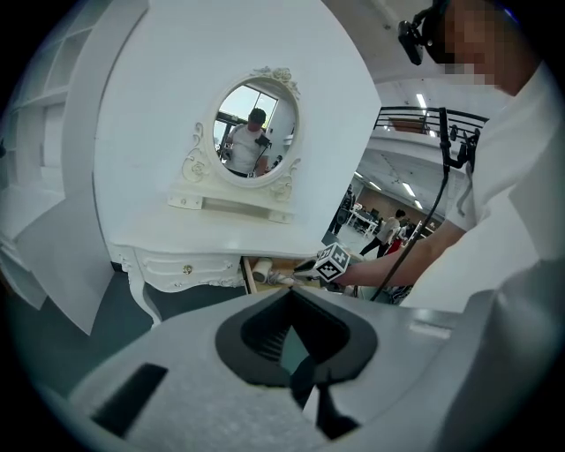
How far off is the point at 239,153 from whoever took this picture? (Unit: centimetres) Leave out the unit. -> 68.2
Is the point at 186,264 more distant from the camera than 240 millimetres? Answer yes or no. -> yes
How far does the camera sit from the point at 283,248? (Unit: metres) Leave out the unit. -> 0.611
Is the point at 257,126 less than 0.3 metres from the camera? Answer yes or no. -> no
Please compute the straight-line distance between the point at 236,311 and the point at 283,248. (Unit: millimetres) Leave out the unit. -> 545
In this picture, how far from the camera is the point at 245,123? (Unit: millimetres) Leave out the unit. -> 613
